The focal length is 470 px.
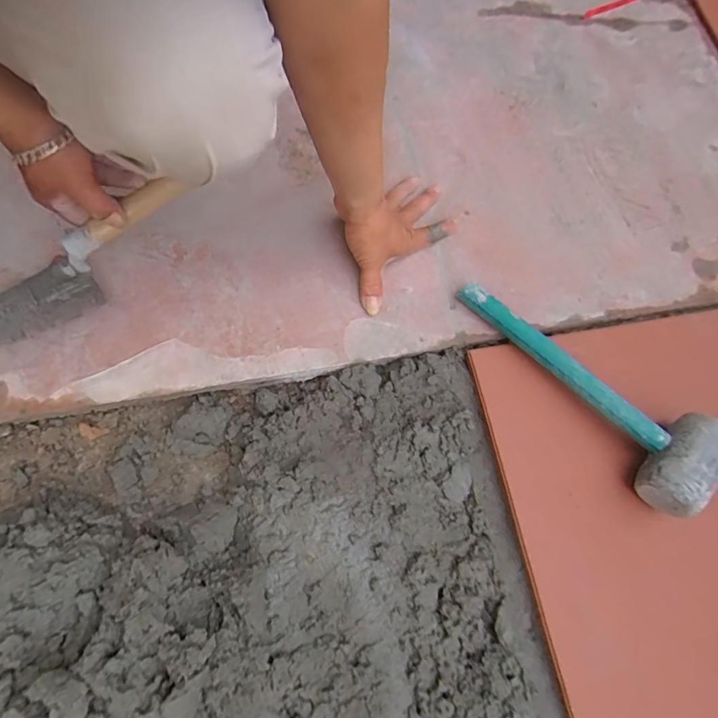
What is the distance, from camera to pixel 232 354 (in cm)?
50.6

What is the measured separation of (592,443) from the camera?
1.776 feet

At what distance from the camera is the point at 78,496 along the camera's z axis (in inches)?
19.01

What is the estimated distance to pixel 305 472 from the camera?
1.574ft

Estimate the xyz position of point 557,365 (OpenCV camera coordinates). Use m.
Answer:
(0.204, 0.005, 0.498)

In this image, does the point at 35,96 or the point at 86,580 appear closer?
the point at 35,96

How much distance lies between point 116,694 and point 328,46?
0.511m

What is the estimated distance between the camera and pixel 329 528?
1.578ft

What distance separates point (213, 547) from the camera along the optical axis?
1.497 ft

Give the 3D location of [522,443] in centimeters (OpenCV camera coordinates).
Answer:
(20.6, 10.5, 61.3)

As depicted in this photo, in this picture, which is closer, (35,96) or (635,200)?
(35,96)

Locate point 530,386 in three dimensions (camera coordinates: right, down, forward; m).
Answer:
(0.202, 0.032, 0.570)

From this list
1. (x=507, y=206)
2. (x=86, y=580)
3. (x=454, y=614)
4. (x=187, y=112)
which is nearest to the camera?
(x=187, y=112)

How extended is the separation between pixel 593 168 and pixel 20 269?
2.333 ft

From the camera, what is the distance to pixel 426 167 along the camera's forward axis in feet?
1.947

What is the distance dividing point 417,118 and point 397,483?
472mm

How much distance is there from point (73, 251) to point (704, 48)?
90.8 cm

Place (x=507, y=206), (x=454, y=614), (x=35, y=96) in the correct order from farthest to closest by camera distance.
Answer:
(x=507, y=206) → (x=454, y=614) → (x=35, y=96)

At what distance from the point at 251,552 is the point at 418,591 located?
0.165m

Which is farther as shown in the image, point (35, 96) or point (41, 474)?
point (41, 474)

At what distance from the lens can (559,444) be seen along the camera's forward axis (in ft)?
1.887

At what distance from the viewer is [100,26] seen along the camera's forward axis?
236mm

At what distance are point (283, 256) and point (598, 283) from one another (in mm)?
368
